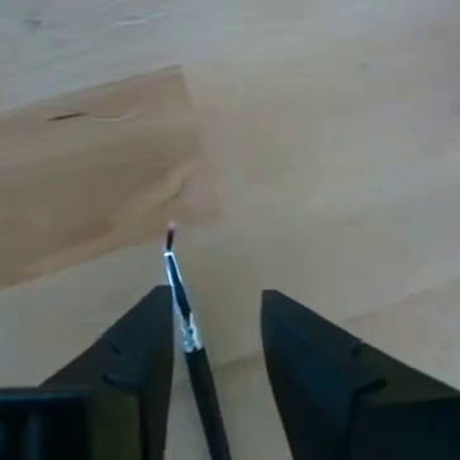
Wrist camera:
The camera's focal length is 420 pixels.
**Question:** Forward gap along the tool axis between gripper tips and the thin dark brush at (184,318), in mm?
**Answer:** 8 mm

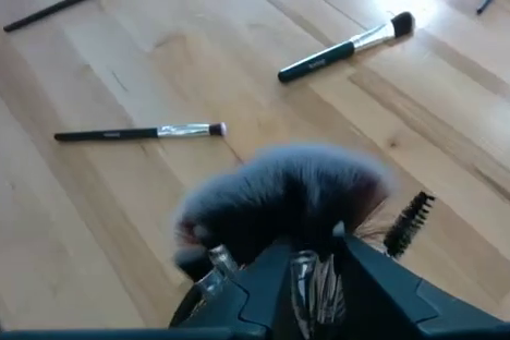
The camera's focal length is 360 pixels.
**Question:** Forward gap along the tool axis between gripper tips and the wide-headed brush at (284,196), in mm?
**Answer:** 10 mm

